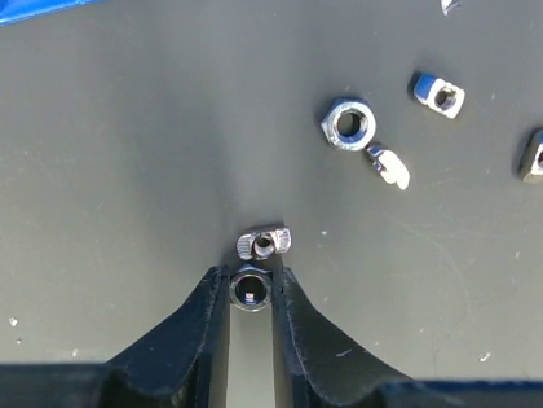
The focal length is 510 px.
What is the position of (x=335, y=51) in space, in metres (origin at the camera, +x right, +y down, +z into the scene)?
(0.017, -0.041, 0.136)

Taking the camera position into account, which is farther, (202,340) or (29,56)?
(29,56)

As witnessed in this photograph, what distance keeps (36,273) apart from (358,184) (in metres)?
0.100

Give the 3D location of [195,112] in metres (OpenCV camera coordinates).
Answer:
(-0.021, -0.025, 0.139)

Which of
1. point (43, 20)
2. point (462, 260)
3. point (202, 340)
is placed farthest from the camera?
point (462, 260)

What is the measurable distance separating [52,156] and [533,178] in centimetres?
13.6

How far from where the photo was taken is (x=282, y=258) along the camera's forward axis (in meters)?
0.151

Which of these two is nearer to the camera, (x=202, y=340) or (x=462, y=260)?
(x=202, y=340)

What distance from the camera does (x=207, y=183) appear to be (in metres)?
0.144

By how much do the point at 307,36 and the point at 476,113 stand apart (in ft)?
0.167

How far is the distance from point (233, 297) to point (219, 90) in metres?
0.059

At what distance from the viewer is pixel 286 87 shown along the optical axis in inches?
5.43

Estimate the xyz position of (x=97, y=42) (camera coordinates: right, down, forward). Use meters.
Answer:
(-0.047, -0.043, 0.133)

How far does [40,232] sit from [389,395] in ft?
0.448

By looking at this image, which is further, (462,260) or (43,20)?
(462,260)

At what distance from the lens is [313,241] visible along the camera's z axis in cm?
14.9

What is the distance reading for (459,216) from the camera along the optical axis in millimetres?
149

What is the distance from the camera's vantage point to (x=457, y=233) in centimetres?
15.0

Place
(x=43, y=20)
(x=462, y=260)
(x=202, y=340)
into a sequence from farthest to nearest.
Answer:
(x=462, y=260) > (x=43, y=20) > (x=202, y=340)

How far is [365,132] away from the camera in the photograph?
13.8 cm

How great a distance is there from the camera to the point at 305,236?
14.9 centimetres

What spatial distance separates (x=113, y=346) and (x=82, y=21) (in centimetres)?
9.7

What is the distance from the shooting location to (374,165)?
0.143 metres
